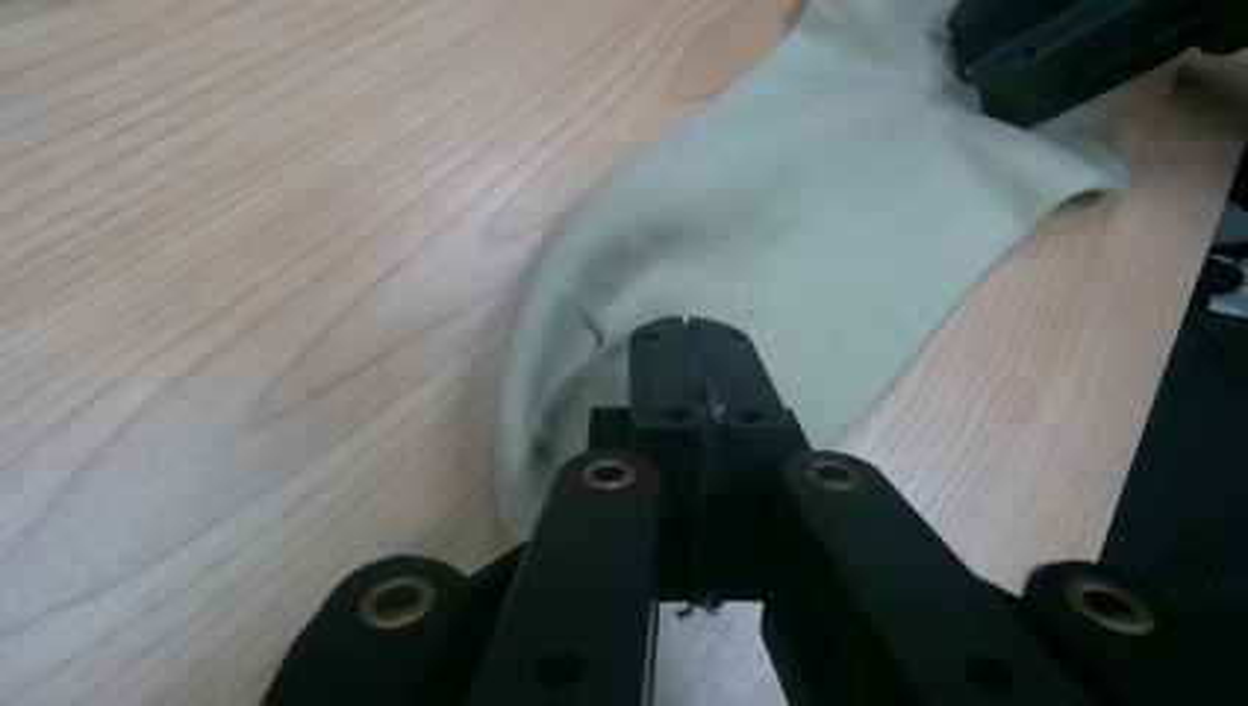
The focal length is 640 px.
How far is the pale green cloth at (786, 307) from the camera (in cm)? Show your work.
True size ≈ 6.5 cm
Endpoints: (648, 151), (871, 402)
Size in pixels = √((871 − 648)² + (402 − 151)²) = 336 px
Distance = focal length × true size / size in pixels = 640 × 6.5 / 336 = 12.4 cm
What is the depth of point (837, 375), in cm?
12.3
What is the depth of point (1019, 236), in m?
0.151
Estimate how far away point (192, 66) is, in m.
0.121
